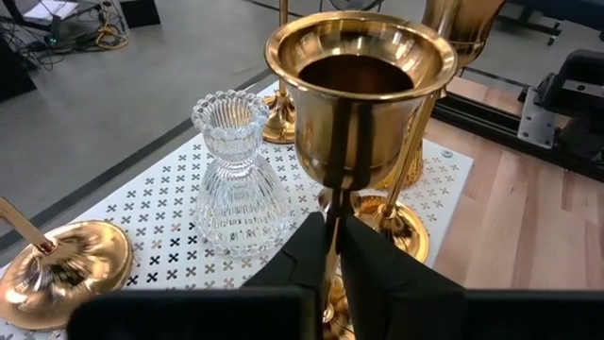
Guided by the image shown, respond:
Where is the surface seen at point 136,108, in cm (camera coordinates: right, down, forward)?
(-104.6, -40.2, 188.7)

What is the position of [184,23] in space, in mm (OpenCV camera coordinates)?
(-1090, -1357, 2750)

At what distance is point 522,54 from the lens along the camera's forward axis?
9.110 feet

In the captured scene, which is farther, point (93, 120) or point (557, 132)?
point (93, 120)

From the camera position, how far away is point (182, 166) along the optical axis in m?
0.246

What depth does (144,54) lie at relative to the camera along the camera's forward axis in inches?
92.17

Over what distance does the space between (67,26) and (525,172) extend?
10.630 ft

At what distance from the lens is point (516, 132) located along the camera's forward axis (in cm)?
49.9

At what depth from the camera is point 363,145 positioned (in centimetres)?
7.9

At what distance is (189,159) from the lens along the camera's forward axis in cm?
25.2

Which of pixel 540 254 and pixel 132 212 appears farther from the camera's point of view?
pixel 540 254

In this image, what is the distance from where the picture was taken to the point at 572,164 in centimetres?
46.1

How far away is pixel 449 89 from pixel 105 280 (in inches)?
25.03

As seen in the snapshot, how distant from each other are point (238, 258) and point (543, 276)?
0.351 meters

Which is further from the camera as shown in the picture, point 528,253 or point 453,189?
point 528,253

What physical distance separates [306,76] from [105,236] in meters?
0.171

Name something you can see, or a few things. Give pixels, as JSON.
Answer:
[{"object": "clear glass holder", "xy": [236, 179]}]

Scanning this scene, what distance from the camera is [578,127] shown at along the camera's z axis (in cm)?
44.3
